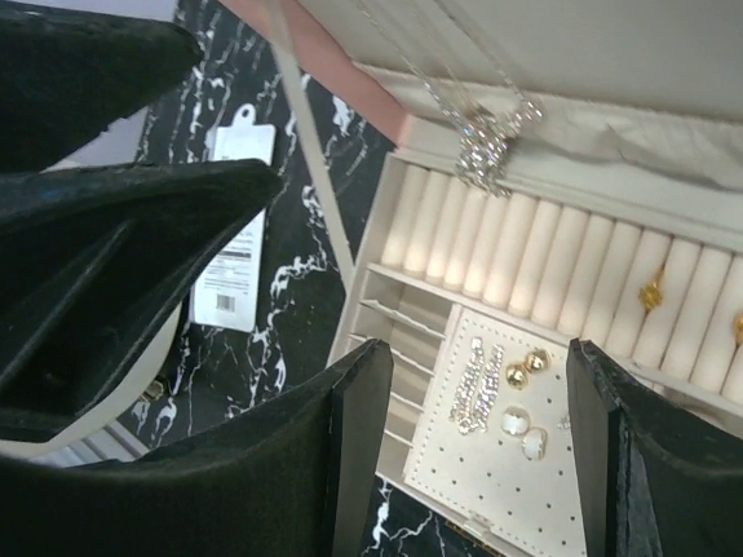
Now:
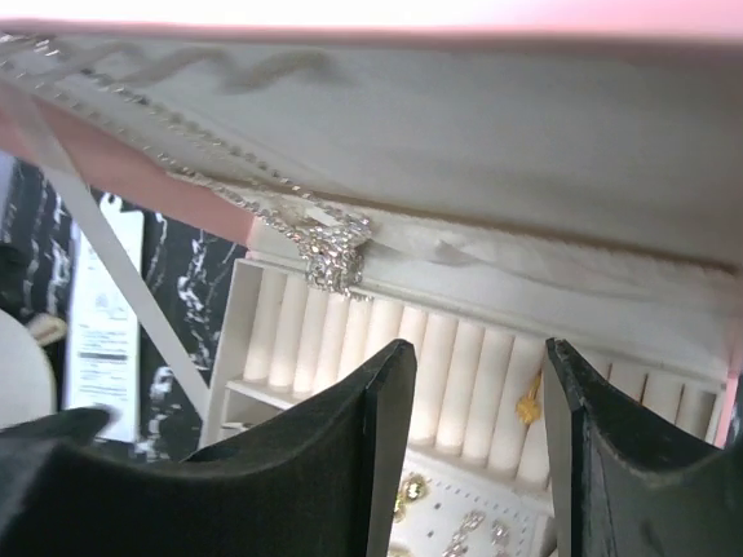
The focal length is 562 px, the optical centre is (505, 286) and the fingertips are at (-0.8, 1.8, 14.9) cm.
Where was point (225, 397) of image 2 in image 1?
[365, 277]
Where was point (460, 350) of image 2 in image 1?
[590, 241]
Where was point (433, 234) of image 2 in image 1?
[601, 120]
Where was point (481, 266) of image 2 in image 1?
[622, 161]
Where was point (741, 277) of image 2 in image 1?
out of view
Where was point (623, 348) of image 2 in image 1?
out of view
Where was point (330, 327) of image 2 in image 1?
[466, 221]
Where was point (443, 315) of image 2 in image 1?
[577, 209]
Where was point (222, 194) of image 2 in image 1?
[396, 88]
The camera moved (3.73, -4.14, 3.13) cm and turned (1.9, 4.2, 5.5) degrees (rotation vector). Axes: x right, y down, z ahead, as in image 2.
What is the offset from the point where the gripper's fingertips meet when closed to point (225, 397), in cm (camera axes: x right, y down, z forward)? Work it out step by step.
Same point in image 1: (365, 277)
Lens distortion: small
Corrected for the turn = (365, 277) rotated by (-1.9, -4.2, -5.5) degrees = (321, 311)
Shift in x = 321 − 225 = 96 px
Pixels from centre = 321 − 505 = -184 px
Depth = (focal length × move right − pixels from centre × move ahead) ÷ shift = (562 × 3.73 − (-184) × 3.13) ÷ 96 = (2096.26 − (-575.92)) ÷ 96 = 2672.18 ÷ 96 = 27.8 cm
Right of the camera = (x − centre x) × depth ÷ focal length = (225 − 505) × 27.8 ÷ 562 = -13.9 cm
Down from the camera = (y − centre y) × depth ÷ focal length = (397 − 286) × 27.8 ÷ 562 = 5.5 cm
From the fingertips = (right, down, depth) − fingertips = (-13.9, 5.5, 27.8) − (-0.8, 1.8, 14.9) = (-13.1, 3.7, 12.9) cm
If I closed now, would that point be between the fingertips? no
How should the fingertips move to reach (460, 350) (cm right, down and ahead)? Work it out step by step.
Same point in image 1: (590, 241)
Lens distortion: small
Corrected for the turn = (590, 241) rotated by (-1.9, -4.2, -5.5) degrees = (544, 254)
Shift in y = 254 − 350 = -96 px
Pixels from centre = 254 − 286 = -32 px
Depth = (focal length × move down − pixels from centre × move ahead) ÷ shift = (562 × (-4.14) − (-32) × 3.13) ÷ (-96) = (-2326.68 − (-100.16)) ÷ (-96) = -2226.52 ÷ (-96) = 23.2 cm
Right of the camera = (x − centre x) × depth ÷ focal length = (460 − 505) × 23.2 ÷ 562 = -1.9 cm
Down from the camera = (y − centre y) × depth ÷ focal length = (350 − 286) × 23.2 ÷ 562 = 2.6 cm
From the fingertips = (right, down, depth) − fingertips = (-1.9, 2.6, 23.2) − (-0.8, 1.8, 14.9) = (-1.1, 0.8, 8.3) cm
If I closed now, would that point be between the fingertips? no
